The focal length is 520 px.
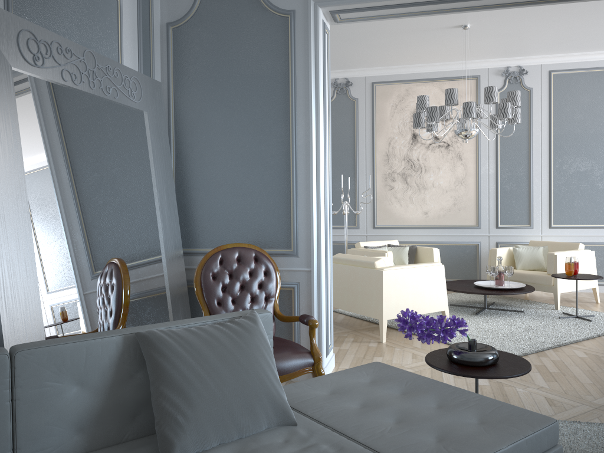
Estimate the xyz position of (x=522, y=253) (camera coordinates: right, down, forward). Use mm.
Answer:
(2377, 394, 5644)

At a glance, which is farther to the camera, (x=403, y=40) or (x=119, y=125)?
(x=403, y=40)

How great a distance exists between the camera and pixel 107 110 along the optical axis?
259 centimetres

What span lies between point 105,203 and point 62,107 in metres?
0.47

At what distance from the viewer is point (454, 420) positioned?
1.62m

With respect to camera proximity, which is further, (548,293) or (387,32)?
(548,293)

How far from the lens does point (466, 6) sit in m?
3.04

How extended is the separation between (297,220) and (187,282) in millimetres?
803

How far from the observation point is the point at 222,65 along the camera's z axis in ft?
10.4

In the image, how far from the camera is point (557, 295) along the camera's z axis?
5.03m

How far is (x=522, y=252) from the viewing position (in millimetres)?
5650

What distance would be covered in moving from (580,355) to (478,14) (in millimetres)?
3016

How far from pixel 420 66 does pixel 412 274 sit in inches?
129

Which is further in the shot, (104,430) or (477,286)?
(477,286)

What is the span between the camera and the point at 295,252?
10.1 feet

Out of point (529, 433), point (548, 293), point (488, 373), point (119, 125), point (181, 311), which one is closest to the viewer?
point (529, 433)

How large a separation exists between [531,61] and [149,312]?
5.39 m

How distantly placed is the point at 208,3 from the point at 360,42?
2.65 meters

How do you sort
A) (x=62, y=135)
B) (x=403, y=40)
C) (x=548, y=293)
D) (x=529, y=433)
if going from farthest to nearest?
(x=548, y=293)
(x=403, y=40)
(x=62, y=135)
(x=529, y=433)

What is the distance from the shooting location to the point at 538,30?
516 cm

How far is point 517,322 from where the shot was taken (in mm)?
4517

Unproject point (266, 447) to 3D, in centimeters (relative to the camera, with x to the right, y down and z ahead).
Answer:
(-10, 63, 143)

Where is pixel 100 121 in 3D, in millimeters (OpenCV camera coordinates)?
(-971, -464, 2522)
